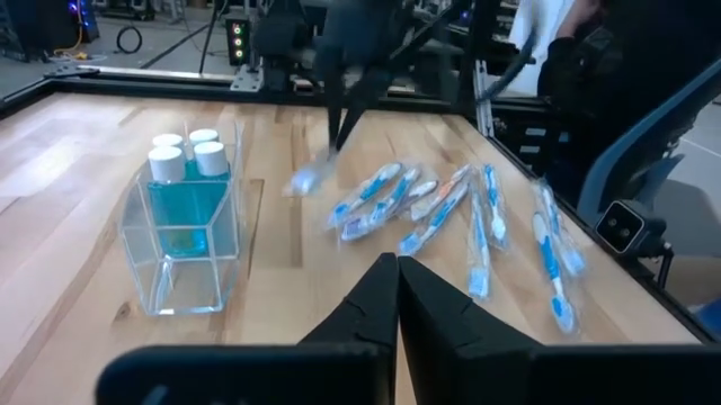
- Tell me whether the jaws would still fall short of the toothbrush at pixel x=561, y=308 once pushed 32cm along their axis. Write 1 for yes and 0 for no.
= 0
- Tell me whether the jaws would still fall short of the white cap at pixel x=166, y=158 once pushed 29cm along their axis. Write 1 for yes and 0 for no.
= 0
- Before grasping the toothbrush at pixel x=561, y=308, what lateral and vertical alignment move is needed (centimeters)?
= 13.8 right; 11.0 down
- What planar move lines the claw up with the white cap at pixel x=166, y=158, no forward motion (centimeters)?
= 13.5 left; 0.6 up
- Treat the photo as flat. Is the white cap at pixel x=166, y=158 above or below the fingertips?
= above
